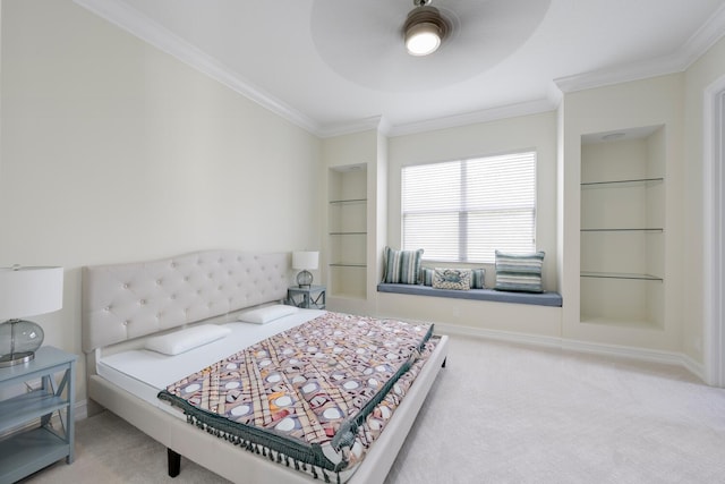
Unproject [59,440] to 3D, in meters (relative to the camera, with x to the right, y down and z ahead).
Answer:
(-1.68, 1.10, 1.62)

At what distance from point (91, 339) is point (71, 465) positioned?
71 cm

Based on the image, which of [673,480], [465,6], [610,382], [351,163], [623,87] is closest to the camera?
[673,480]

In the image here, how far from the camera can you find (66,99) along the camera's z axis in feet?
6.29

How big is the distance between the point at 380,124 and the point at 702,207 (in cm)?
342

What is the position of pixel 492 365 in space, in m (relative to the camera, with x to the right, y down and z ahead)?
(1.25, 1.19, 2.82)

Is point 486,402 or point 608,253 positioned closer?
point 486,402

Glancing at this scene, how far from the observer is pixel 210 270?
273cm

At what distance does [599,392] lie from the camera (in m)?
2.32

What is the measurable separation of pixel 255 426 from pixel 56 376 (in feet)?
5.27

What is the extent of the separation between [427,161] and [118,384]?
408 cm

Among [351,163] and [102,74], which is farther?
[351,163]

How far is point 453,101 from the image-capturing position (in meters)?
3.58

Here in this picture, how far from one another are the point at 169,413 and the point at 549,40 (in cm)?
378

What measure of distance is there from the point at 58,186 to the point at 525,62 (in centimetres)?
386

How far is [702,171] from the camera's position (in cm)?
251

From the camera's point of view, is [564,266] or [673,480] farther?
[564,266]

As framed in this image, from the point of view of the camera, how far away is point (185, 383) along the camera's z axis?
1.61 metres

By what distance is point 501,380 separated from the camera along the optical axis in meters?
2.52

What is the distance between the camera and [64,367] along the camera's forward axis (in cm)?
158

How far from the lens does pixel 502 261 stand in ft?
12.1

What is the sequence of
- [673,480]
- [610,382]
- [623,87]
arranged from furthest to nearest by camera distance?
[623,87] → [610,382] → [673,480]

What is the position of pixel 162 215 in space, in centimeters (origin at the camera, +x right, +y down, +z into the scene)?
(-167, -22, 245)
